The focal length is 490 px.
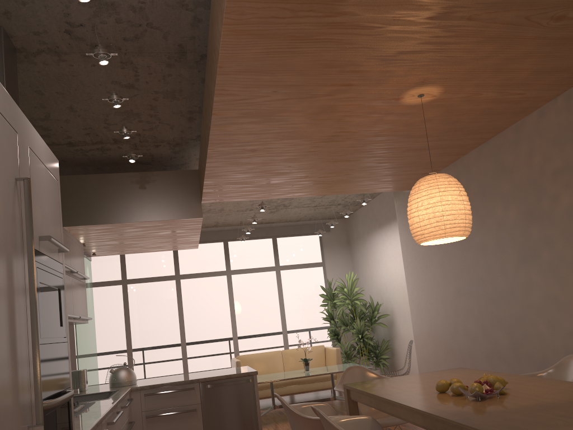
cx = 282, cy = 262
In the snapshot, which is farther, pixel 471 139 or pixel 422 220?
pixel 471 139

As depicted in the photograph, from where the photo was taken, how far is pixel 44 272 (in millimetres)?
2057

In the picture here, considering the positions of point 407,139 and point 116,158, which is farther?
point 116,158

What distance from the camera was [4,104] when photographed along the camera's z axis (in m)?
1.73

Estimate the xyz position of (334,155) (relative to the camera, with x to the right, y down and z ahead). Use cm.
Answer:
(47, -98, 453)

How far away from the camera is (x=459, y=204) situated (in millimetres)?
3146

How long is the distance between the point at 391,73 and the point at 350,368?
105 inches

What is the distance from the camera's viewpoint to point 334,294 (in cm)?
996

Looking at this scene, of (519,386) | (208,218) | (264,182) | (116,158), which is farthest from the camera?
(208,218)

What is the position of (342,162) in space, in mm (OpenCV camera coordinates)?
(571, -965, 4753)

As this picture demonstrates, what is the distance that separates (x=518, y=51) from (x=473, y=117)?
1002 mm

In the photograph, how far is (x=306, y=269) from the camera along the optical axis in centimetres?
1038

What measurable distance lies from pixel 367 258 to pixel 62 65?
22.9ft

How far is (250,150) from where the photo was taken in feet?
13.6

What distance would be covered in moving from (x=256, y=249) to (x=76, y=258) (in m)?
6.05

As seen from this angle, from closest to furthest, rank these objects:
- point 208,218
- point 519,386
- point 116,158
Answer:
point 519,386, point 116,158, point 208,218

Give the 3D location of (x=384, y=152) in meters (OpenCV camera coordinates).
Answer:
(0.94, -1.03, 4.58)

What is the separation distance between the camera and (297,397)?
28.5 ft

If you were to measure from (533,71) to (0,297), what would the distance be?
3.35 meters

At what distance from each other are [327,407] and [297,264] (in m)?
6.65

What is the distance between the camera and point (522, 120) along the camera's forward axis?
162 inches

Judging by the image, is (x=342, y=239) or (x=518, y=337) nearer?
(x=518, y=337)

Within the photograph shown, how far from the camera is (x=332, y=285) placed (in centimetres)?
1044
